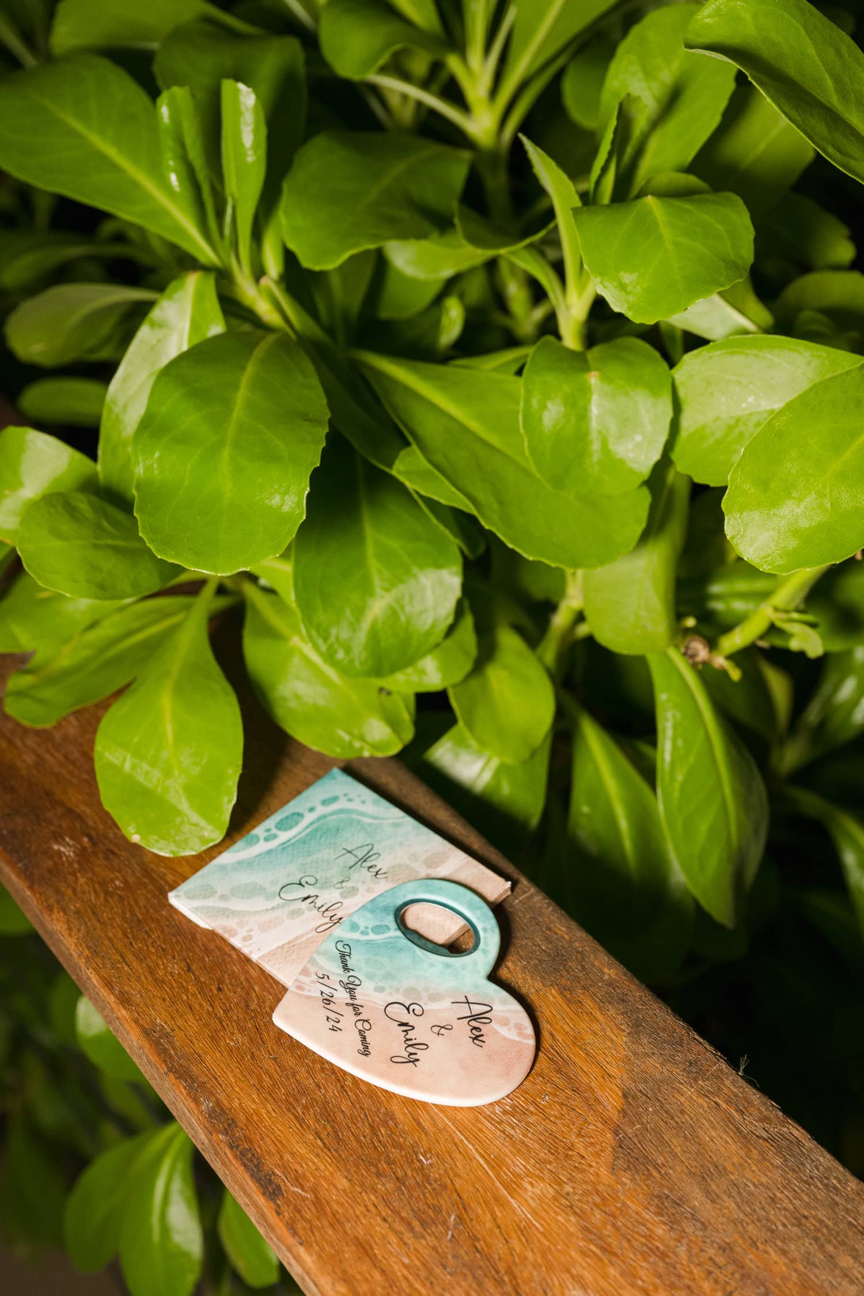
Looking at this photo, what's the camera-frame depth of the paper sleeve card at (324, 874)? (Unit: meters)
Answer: 0.356 metres.
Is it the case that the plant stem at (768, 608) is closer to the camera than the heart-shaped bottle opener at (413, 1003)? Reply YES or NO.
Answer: NO.
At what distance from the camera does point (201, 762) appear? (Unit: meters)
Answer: 0.366 metres.
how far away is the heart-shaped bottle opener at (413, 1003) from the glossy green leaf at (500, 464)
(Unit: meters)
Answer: 0.135 metres.
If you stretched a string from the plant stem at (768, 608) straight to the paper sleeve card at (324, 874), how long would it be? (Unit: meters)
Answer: 0.143 metres.
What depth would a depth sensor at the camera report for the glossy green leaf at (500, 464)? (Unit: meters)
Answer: 0.361 metres.
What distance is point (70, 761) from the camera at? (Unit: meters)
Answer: 0.405 metres.
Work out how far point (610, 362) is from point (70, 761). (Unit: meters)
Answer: 0.188 metres.
